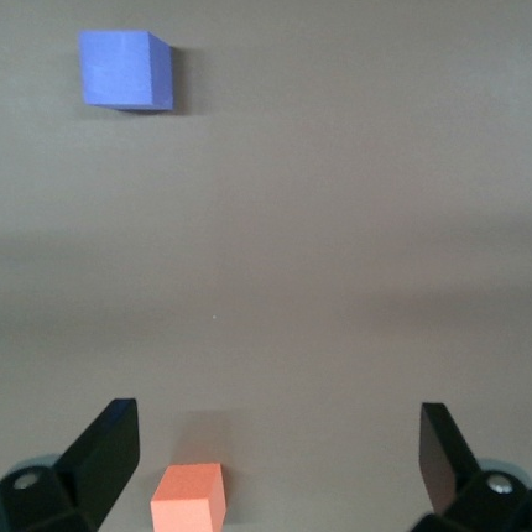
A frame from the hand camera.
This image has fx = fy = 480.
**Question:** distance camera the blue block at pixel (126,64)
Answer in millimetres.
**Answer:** 403 mm

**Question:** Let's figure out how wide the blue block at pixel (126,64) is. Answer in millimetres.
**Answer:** 78 mm

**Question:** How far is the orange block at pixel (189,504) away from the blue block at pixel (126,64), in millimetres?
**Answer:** 429 mm

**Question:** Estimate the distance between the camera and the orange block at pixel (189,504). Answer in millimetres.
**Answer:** 487 mm

